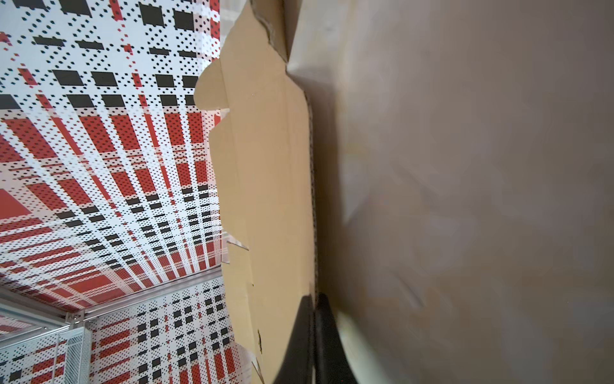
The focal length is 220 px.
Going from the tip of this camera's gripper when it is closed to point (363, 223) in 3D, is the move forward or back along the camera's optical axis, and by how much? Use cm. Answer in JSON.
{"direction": "back", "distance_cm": 1.9}

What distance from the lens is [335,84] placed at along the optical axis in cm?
7.6

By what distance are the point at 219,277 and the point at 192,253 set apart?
197mm

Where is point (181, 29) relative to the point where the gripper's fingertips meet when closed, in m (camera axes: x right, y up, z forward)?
(-0.169, 0.243, 0.185)

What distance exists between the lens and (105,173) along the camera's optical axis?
0.381m

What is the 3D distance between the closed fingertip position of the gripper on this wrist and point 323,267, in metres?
0.019

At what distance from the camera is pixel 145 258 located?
62.8cm

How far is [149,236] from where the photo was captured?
566mm

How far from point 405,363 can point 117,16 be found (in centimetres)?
38.9

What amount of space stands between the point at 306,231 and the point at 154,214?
0.561 metres

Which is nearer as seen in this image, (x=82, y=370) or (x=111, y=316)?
(x=82, y=370)

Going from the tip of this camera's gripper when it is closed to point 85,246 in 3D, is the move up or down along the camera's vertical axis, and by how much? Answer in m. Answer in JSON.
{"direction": "down", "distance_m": 0.074}

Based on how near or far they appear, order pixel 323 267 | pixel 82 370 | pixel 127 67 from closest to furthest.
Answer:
pixel 323 267 < pixel 127 67 < pixel 82 370

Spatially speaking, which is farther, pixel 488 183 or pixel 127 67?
pixel 127 67

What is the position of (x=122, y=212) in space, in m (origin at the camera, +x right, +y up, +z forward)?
(-0.410, -0.051, 0.465)

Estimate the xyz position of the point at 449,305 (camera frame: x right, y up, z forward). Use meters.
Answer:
(0.034, -0.027, 0.052)

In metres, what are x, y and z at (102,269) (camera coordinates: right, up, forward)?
(-0.559, -0.205, 0.573)

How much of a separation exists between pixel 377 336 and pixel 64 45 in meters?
0.403

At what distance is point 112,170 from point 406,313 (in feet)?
1.651

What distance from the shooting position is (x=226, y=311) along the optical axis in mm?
812

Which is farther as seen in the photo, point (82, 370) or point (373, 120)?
point (82, 370)

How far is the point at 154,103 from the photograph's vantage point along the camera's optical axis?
334mm

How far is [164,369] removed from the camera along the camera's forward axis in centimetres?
67.6

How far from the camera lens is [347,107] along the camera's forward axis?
7.3cm

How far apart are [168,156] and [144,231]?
25.4 centimetres

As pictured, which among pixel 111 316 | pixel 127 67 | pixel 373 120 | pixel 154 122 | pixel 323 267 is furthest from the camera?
pixel 111 316

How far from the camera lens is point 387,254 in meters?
0.068
